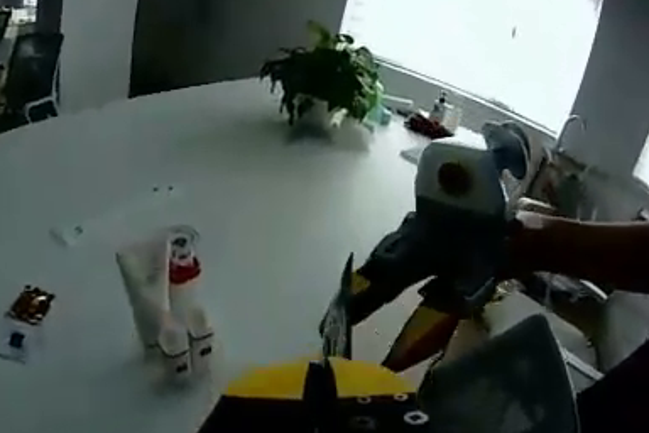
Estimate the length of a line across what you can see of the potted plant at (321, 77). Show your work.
Real span ≈ 32.7 cm
Edges: (293, 47), (360, 120)
Span in pixels = √((360 - 293)² + (120 - 47)²) = 99 px
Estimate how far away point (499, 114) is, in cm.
211.0
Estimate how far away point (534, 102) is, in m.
1.99
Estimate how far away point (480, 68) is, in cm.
211.4
